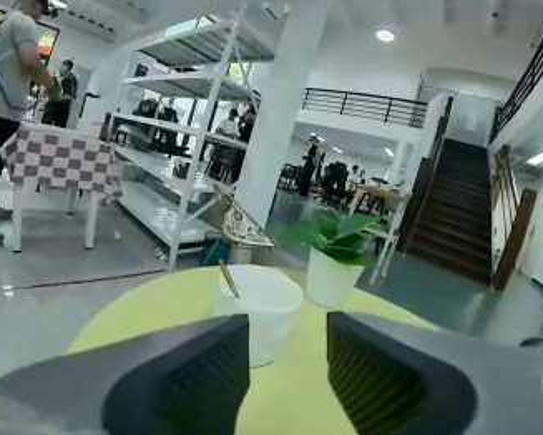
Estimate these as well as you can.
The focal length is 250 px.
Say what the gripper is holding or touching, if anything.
The gripper doesn't appear to be holding anything, as its jaws are open with a gap between them.
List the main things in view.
Round table, white containers, plant, shelves, checkered cloth, people, staircase
Find the distance between pixel column 459, row 22 and the camera. In m, please. Round it. Just the number.
4.1
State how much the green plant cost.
The photo can't show what the plant cost, so I can't tell.
